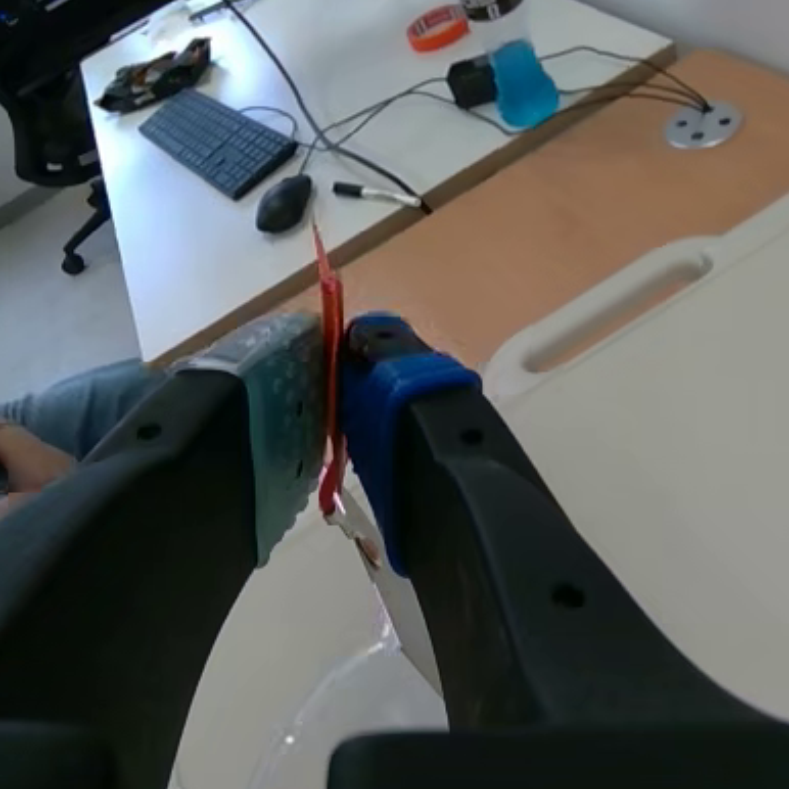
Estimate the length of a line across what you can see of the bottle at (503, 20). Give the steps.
Actual size ≈ 5.7 cm
Opposite edges: (474, 31), (526, 12)
Apparent size = √((526 - 474)² + (31 - 12)²) = 55 px
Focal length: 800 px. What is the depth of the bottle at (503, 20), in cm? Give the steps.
Depth = focal length · actual size / apparent size = 800 · 5.7 / 55 = 82.9 cm
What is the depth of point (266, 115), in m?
1.18
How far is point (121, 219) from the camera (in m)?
1.13
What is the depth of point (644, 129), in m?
0.83
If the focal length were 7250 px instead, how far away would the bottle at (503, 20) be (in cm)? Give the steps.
Depth = focal length · actual size / apparent size = 7250 · 5.7 / 55 = 751.4 cm
